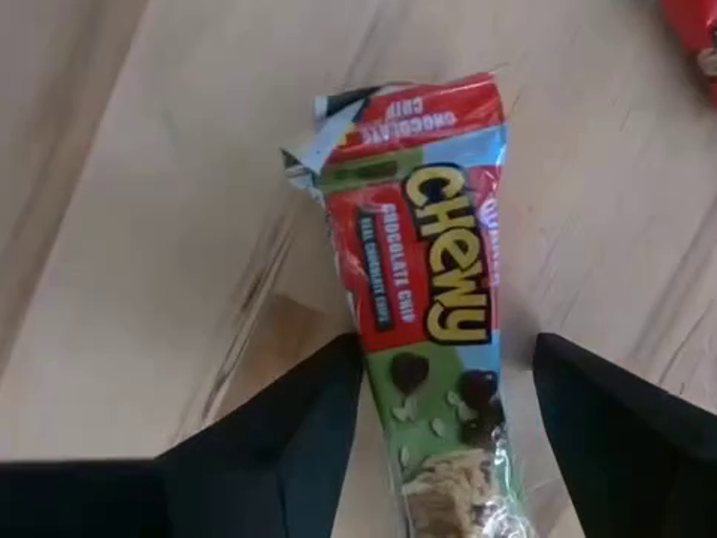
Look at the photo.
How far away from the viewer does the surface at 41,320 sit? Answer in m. 0.098
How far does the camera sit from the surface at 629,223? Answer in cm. 9.4
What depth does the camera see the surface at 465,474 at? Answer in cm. 8.9
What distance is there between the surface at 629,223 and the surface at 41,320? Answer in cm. 11.7
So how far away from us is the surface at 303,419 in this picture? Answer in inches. 2.7
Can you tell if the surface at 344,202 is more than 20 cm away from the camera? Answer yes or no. No.
